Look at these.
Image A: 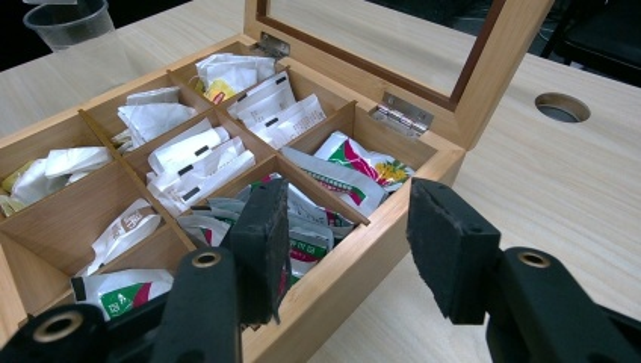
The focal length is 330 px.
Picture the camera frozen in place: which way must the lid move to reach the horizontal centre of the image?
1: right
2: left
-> 2
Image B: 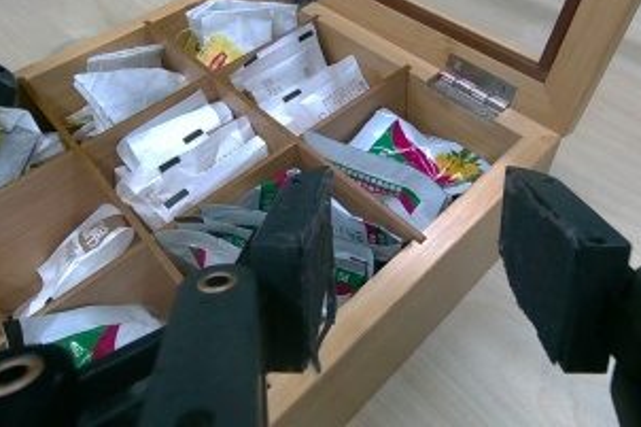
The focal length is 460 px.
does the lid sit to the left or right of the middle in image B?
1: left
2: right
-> 2
